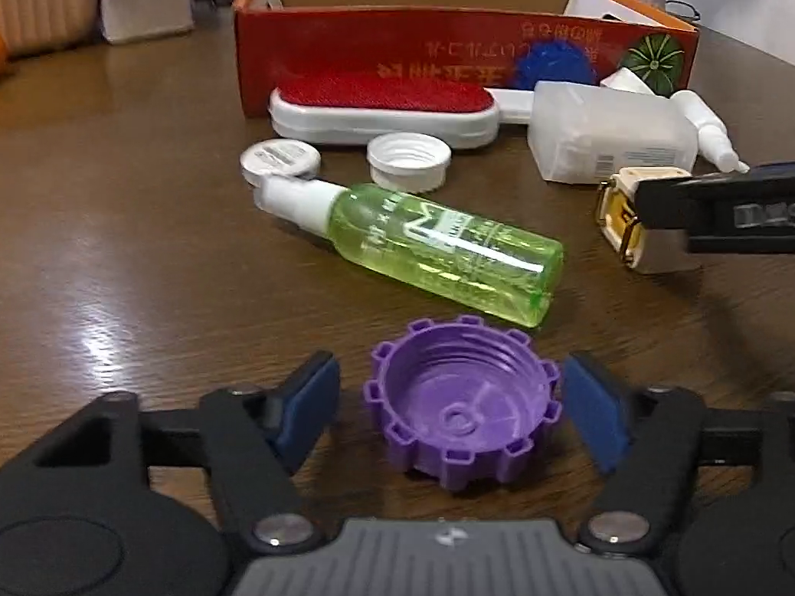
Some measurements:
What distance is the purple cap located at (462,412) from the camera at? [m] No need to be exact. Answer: Close to 0.15 m.
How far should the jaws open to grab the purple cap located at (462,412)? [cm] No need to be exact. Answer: Roughly 5 cm.
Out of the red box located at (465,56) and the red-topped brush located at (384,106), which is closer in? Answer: The red-topped brush, it seems.
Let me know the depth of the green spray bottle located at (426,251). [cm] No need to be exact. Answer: The camera is 19 cm from the green spray bottle located at (426,251).
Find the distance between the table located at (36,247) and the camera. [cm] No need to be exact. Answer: Roughly 21 cm from the viewpoint.
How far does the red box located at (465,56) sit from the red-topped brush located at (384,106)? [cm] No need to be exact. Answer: I get 8 cm.
